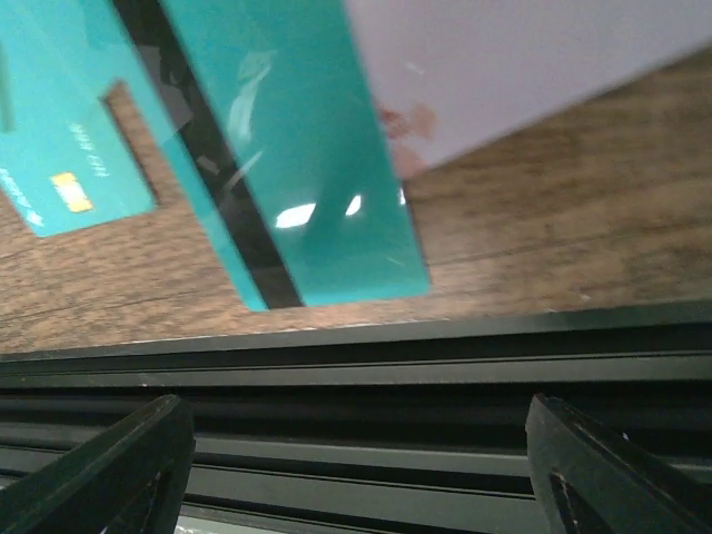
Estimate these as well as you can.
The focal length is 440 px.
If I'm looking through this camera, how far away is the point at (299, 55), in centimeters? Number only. 8.2
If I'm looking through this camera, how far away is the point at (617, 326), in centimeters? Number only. 11.2
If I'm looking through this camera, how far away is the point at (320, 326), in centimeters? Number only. 11.9
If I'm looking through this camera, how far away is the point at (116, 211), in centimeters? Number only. 12.0
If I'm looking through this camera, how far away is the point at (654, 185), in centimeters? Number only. 7.6
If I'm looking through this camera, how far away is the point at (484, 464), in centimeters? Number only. 12.3
